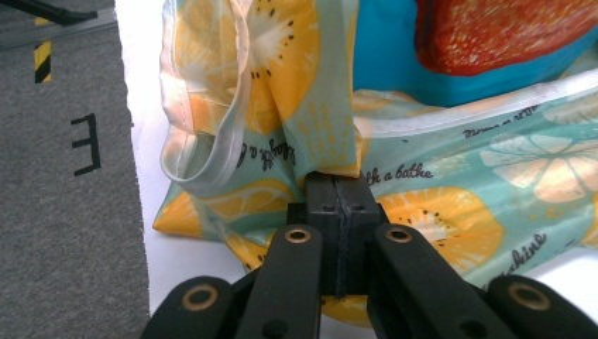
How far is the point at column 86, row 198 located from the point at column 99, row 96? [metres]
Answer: Close to 0.336 metres.
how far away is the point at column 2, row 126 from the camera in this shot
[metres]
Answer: 0.884 metres.
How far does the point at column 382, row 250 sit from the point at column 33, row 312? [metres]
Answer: Close to 0.909 metres.
